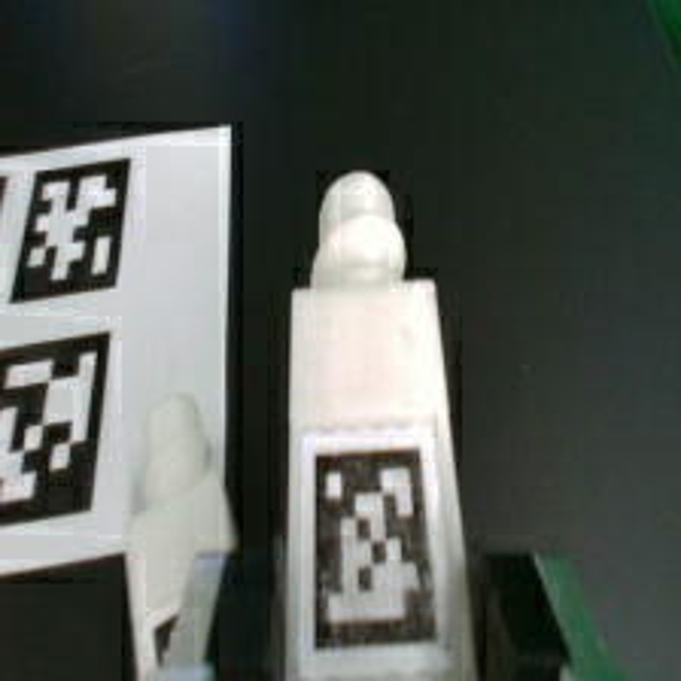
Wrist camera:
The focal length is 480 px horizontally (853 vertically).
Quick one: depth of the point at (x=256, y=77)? Along the camera's viewing axis, the point at (x=256, y=77) is 27.2 cm out.
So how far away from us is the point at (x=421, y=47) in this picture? From where the picture was taken, the point at (x=421, y=47) is about 28.1 cm away.
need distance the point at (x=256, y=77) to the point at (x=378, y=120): From the point at (x=256, y=77) to the point at (x=378, y=120) it is 7.1 cm.
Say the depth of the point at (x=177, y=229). Measured from the camera, the point at (x=177, y=229) is 23.3 cm away.
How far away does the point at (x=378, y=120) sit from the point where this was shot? The point at (x=378, y=120) has a depth from the camera of 26.0 cm.
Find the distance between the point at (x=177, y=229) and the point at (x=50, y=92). The point at (x=177, y=229) and the point at (x=50, y=92) sit about 10.1 cm from each other.
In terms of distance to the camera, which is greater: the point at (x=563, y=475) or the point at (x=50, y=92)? Seen from the camera, of the point at (x=563, y=475) and the point at (x=50, y=92) the further one is the point at (x=50, y=92).
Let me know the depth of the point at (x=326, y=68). The camera sees the point at (x=326, y=68) at a depth of 27.5 cm.
